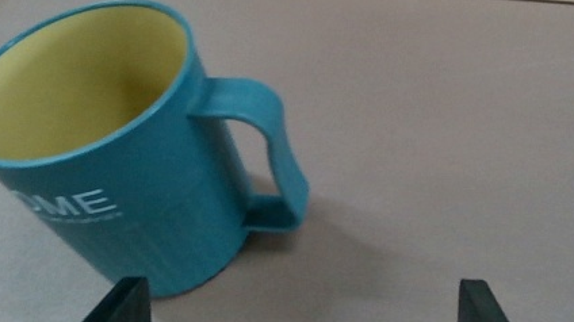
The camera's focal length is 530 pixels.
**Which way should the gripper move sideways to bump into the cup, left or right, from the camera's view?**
left

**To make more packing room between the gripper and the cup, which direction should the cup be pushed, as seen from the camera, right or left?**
left

